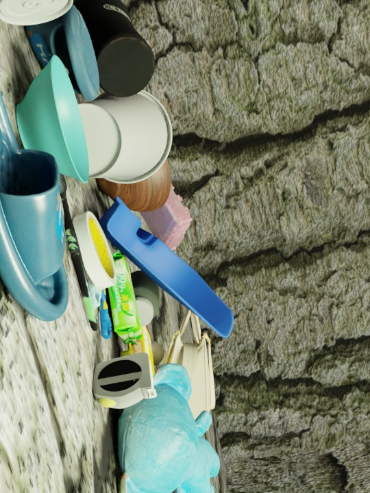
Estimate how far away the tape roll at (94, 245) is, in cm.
74.9
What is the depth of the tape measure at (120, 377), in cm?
66.6
